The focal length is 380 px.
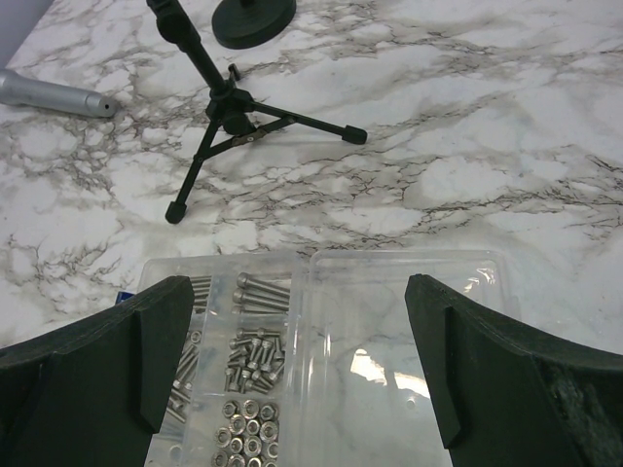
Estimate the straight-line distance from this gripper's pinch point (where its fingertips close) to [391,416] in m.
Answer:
0.151

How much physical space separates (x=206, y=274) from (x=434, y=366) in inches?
9.66

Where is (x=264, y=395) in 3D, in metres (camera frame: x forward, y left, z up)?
(0.272, 0.036, -0.114)

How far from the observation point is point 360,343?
0.273m

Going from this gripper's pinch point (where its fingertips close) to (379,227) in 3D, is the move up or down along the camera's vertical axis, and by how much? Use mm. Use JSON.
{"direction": "up", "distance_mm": 26}

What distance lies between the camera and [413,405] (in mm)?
247

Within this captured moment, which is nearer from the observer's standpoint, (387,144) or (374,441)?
(374,441)

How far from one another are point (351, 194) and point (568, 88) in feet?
0.655

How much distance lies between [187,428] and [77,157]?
358mm

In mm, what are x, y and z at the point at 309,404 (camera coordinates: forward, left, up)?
(264, 3, -117)

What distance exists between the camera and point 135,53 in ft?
1.716

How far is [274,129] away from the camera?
35.9 centimetres

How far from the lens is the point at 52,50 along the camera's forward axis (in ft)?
1.962

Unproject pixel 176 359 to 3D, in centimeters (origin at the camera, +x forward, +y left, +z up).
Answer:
(13.2, 4.8, -4.3)

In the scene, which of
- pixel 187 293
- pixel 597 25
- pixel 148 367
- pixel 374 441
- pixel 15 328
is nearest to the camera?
pixel 148 367

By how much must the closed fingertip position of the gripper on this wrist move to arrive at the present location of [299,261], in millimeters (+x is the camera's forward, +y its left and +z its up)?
(166, 6, -1)

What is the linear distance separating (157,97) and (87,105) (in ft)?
0.278

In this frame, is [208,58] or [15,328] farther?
[15,328]

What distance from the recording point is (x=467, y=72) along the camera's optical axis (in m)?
0.349

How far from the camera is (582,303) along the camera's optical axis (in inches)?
9.61

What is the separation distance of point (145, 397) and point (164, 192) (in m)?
0.318

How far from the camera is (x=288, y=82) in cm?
41.1

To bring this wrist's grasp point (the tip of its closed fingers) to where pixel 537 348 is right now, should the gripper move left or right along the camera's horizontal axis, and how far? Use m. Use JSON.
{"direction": "right", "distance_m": 0.051}

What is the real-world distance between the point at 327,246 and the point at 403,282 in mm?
68

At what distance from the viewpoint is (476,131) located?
1.051 feet

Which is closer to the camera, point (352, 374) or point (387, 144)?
point (352, 374)

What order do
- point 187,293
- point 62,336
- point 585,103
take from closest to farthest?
point 62,336, point 187,293, point 585,103
